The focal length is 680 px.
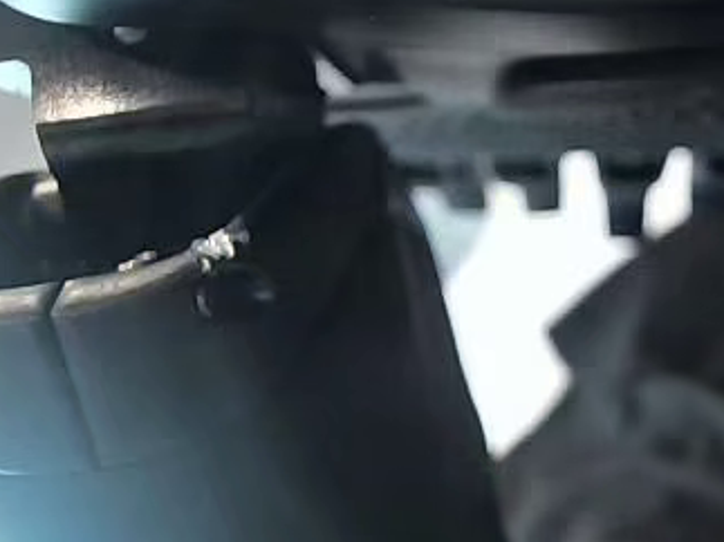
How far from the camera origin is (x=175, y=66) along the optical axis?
0.066 metres

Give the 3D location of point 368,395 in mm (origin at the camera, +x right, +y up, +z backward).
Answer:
(1, -12, -67)

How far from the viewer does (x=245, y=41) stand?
6.6cm

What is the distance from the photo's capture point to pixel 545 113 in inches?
2.77

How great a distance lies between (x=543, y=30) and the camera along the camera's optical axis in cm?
6.1

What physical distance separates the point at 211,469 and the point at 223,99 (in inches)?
1.30

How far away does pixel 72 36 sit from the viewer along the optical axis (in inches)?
2.72

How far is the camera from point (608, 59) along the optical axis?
2.43 inches

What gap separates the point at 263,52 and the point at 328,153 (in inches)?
0.42

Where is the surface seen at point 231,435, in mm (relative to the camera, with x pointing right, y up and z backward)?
(-11, -15, -64)

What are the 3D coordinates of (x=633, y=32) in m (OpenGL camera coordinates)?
(0.025, 0.022, -0.059)

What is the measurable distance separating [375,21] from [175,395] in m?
0.037

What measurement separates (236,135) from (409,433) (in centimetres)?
3.3

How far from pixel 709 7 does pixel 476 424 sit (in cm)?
5.0

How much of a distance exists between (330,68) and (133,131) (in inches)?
0.75

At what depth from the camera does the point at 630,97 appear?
0.213ft

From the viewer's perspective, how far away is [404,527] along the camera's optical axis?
68 millimetres

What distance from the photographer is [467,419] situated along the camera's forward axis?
0.246ft
